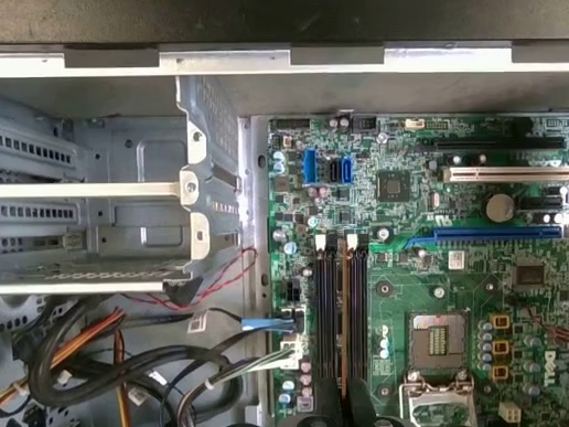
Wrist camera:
[request] Would an on-camera flash light the empty processor socket more strongly than the metal drive cage?
[reply] no
[request] Which side of the metal drive cage needs a block so the empty processor socket can't slide sideways into it, left or right, from the camera's view?
[reply] right
[request] Which is nearer to bumping into the bottom border of the picture: the metal drive cage or the empty processor socket?
[reply] the empty processor socket
[request] If the empty processor socket tows the metal drive cage behind it, which way is the pair heading in the image, left or right?
[reply] right
[request] Should someone behind the camera, looking the same way, grab the green motherboard at x=453, y=276 with their right or left hand to avoid reaching across their body?
[reply] right
[request] Of the two sideways gaps around the green motherboard at x=453, y=276, is the gap to the left border the larger one?
[reply] yes
